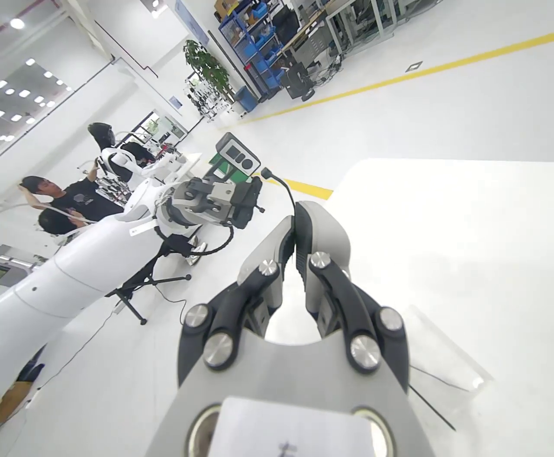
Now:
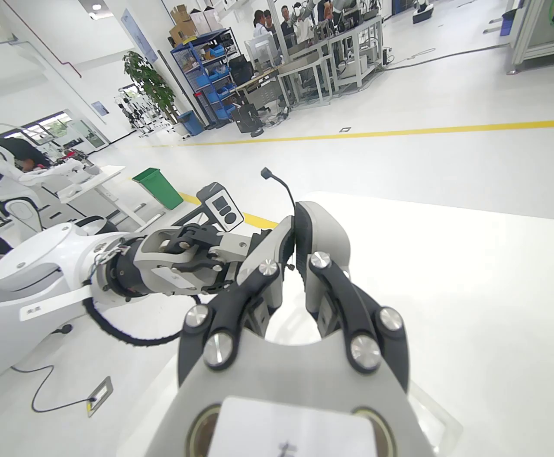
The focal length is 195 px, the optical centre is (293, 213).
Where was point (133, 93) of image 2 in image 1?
[195, 81]
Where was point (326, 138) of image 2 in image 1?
[388, 84]
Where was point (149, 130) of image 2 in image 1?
[214, 113]
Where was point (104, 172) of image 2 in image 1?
[189, 160]
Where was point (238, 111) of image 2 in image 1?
[287, 74]
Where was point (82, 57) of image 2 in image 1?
[155, 58]
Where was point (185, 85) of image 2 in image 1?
[235, 61]
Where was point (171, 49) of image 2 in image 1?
[218, 25]
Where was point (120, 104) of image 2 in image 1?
[188, 95]
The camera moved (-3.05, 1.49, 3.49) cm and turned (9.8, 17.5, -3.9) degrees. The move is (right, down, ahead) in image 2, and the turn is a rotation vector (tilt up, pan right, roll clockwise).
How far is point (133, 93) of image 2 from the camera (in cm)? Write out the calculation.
Match in image 1: (195, 81)
Lens distortion: small
Without the rotation = (195, 81) rotated by (-9.8, -17.5, 3.9) degrees = (132, 94)
Disparity in x = 132 − 133 = -1 px, too small to triangulate
Estimated depth ≈ 509.7 cm
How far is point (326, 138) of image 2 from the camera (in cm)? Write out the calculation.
Match in image 1: (388, 84)
Lens distortion: small
Without the rotation = (388, 84) rotated by (-9.8, -17.5, 3.9) degrees = (323, 140)
Disparity in x = 323 − 326 = -3 px, too small to triangulate
Estimated depth ≈ 245.8 cm
